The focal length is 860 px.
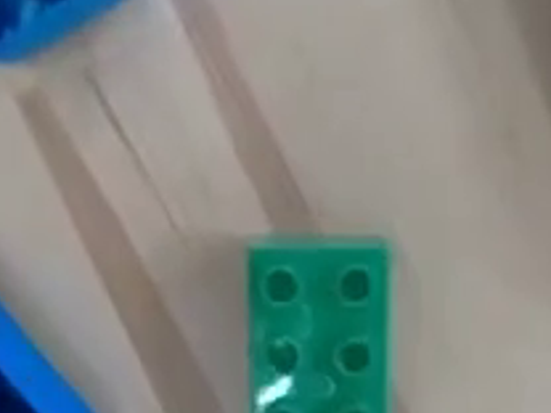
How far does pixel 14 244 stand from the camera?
214 mm

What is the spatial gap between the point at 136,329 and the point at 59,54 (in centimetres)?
6.7

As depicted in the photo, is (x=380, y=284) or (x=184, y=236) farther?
(x=184, y=236)

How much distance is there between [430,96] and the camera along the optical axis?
0.666ft

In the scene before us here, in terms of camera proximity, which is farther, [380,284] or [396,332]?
[396,332]

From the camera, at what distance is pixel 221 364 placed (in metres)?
0.21

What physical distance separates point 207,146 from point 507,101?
0.07 m

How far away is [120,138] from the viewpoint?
20.9 cm

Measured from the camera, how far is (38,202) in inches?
8.36

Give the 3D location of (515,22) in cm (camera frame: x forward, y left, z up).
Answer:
(20.0, -5.5, 4.2)

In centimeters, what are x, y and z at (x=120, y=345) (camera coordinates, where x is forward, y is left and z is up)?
(21.5, 3.8, -3.5)

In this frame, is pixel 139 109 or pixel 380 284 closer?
pixel 380 284

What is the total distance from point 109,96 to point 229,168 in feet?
0.10

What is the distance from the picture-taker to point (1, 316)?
20.8 centimetres

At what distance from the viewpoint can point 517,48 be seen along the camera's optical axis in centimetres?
20.0

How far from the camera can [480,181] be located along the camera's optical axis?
20.4cm

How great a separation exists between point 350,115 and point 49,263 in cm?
8.2

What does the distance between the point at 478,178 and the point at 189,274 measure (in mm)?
73

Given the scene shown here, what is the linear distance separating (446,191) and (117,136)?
7.9cm

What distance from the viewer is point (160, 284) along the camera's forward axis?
21.2 cm

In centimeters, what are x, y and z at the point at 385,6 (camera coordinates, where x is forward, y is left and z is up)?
(20.2, -2.5, 4.5)
